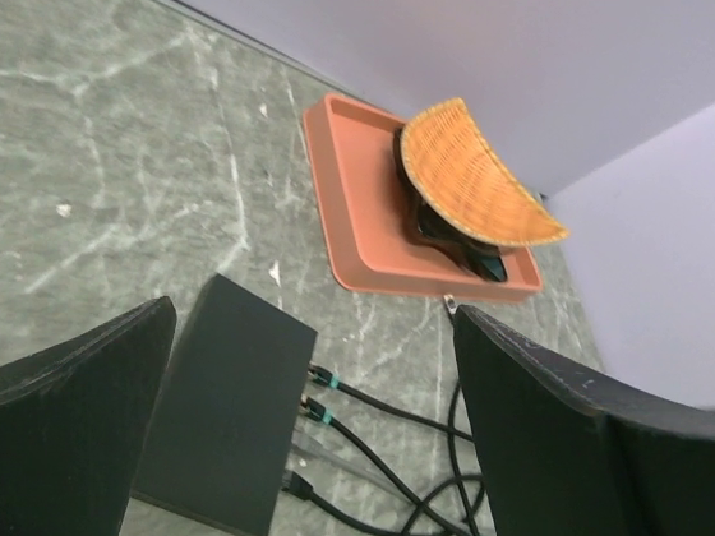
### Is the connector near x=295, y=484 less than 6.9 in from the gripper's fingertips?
No

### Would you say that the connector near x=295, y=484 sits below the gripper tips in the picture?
Yes

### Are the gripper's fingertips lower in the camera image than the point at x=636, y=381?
No

